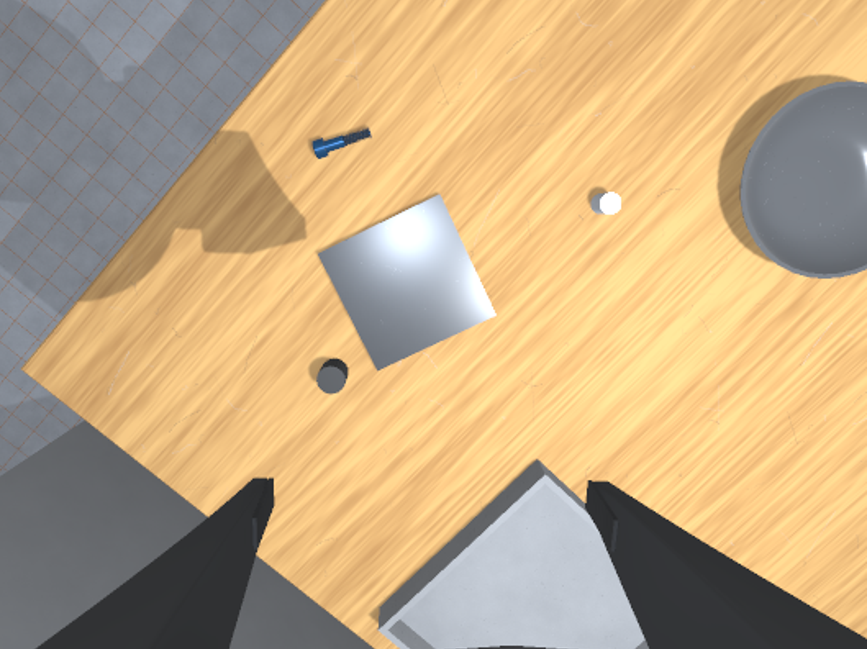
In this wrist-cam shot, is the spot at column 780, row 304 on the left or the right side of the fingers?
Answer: right
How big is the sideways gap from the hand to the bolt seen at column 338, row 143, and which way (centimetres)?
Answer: left by 4.6
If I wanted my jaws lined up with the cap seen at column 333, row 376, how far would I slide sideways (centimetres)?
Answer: left by 5.2
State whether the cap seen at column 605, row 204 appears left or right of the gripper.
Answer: right
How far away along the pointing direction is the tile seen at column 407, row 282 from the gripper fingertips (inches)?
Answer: 9.9
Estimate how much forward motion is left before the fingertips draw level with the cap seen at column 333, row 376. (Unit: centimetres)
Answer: 23.5
